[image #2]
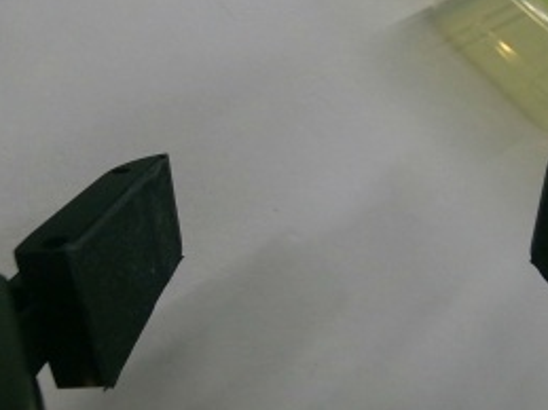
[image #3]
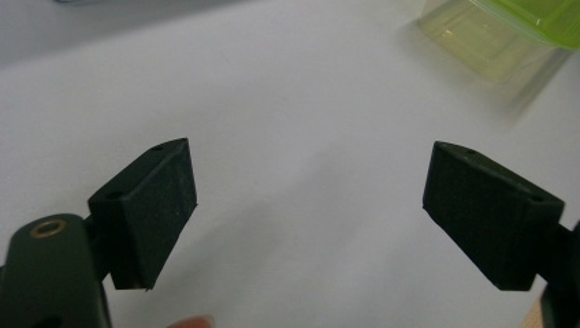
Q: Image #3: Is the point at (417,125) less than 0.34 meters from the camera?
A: Yes
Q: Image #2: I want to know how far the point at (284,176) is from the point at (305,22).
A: 0.075 meters
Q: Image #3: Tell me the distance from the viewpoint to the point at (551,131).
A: 0.224 meters
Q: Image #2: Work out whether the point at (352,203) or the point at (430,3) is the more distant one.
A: The point at (430,3)
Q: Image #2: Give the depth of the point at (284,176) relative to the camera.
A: 0.152 meters
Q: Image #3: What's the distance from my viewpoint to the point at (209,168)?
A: 0.149 meters
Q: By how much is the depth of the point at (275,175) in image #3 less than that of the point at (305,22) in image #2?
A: 0.031 meters
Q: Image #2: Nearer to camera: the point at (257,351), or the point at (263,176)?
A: The point at (257,351)
